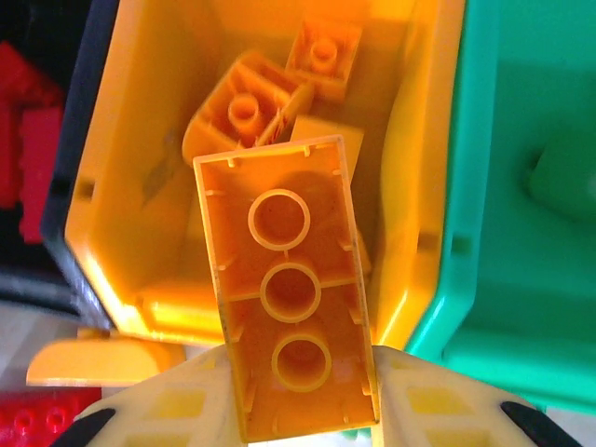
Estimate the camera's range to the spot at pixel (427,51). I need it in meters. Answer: 0.124 m
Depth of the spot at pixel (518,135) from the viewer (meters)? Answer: 0.190 m
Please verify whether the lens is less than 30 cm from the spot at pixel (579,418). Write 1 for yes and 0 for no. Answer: 1
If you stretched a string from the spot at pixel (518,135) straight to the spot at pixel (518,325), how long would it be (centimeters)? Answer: 9.9 cm
